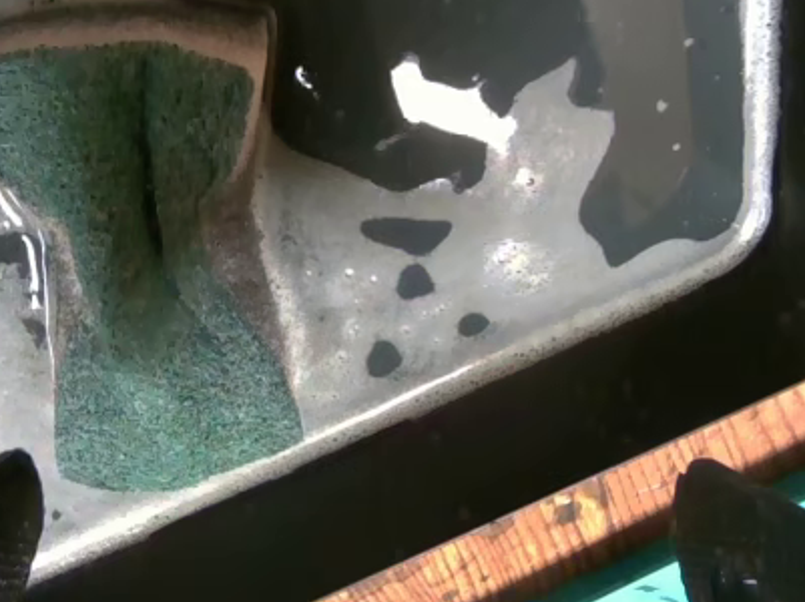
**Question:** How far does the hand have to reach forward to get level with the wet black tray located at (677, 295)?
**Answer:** About 3.4in.

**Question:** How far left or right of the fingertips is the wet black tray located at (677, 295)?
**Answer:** Right: 3.5in.

